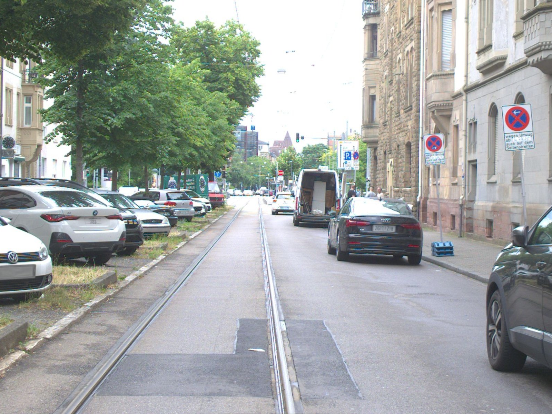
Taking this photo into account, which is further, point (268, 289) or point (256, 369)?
point (268, 289)

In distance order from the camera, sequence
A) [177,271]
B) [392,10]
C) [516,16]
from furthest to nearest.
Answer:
[392,10] > [516,16] > [177,271]

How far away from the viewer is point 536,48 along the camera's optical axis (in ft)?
86.9

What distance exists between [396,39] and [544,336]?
54582mm

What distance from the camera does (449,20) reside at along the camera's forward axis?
40.4 m

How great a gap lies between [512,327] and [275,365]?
6.73 feet

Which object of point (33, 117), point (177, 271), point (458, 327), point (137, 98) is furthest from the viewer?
point (33, 117)

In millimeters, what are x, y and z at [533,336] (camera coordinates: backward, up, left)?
(-8960, -971, -1951)

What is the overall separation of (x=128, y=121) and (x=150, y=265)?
1281cm

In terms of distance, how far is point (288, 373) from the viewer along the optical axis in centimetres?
977

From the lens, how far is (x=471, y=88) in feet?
122

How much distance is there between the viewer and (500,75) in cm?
3364

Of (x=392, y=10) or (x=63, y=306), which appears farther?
(x=392, y=10)

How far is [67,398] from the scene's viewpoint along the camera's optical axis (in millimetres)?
8453

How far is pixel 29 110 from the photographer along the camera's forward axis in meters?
76.4

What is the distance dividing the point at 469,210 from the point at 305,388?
29885mm

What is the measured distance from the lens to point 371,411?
809 centimetres

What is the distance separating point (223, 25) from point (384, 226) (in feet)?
176

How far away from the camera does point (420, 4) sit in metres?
51.5

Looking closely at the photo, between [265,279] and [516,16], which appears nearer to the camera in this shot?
[265,279]

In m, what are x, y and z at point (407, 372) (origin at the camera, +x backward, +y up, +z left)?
(-9.83, -1.37, -1.10)

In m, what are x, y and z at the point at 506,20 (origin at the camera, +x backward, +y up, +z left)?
(-31.69, 4.97, -6.19)

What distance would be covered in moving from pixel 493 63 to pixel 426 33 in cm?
1469
